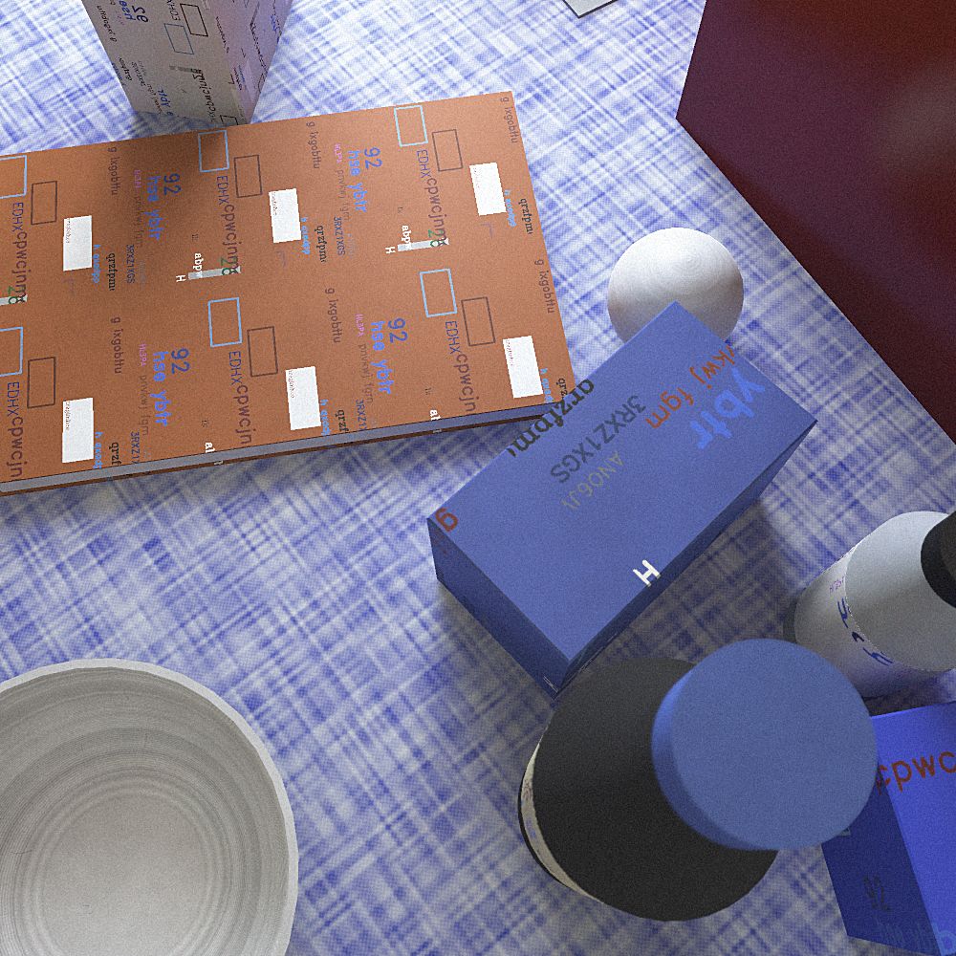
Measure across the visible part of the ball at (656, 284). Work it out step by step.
True size ~ 5.4 cm
Edge pixels: (608, 286), (742, 283)
Apparent size = sqrt((742 - 608)**2 + (286 - 283)**2) = 134 px
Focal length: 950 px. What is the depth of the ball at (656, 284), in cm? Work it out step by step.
Distance from the camera = focal length * true size / apparent size = 950 * 5.4 / 134 = 38.3 cm
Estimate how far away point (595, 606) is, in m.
0.304
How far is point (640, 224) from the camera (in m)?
0.449
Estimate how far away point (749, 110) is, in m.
0.418
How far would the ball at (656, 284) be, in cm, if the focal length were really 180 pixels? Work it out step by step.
Distance from the camera = focal length * true size / apparent size = 180 * 5.4 / 134 = 7.3 cm
